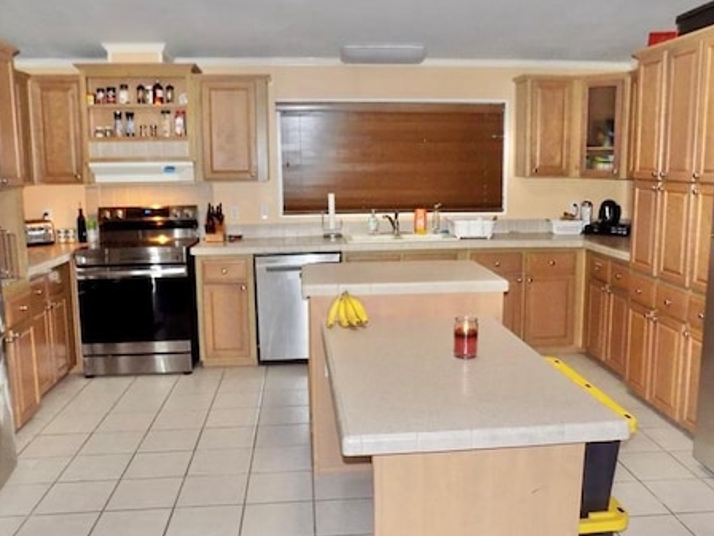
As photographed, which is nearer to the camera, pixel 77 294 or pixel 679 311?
pixel 679 311

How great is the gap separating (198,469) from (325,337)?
129 centimetres

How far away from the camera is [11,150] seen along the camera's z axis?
3.65m

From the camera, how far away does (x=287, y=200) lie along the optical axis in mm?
5212

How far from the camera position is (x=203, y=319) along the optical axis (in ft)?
15.3

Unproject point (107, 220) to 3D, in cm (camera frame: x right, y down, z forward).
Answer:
(-192, -36, 491)

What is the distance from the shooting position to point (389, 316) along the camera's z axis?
9.26ft

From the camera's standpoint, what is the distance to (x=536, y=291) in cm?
482

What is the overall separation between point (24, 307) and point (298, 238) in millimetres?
2066

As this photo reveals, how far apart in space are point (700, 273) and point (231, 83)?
340 centimetres

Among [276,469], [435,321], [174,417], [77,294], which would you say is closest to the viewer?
[435,321]

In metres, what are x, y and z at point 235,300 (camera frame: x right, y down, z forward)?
(-0.89, 0.24, 4.65)

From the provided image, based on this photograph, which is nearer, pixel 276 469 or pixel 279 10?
pixel 276 469

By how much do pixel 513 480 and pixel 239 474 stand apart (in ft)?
5.73

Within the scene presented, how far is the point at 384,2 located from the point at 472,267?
6.13 feet

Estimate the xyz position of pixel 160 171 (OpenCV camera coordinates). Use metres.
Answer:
(-1.45, -0.71, 4.69)

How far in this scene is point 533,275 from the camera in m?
4.80

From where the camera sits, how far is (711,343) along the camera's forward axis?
2.83m

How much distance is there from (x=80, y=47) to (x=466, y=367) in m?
4.13

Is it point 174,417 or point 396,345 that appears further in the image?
point 174,417

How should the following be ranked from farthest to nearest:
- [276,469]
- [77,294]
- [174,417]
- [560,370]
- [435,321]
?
[77,294], [174,417], [276,469], [435,321], [560,370]

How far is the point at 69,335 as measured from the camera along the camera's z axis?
451cm

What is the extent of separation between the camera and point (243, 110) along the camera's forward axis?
15.6 ft
